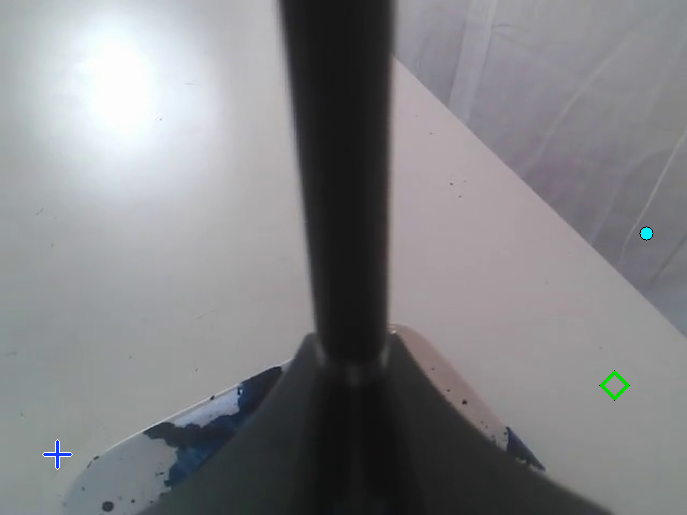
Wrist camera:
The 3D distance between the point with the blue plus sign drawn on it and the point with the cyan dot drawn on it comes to 51.8 cm.
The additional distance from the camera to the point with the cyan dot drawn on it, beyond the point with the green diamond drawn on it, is 13.7 cm.
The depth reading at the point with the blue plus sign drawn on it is 30.1 cm.
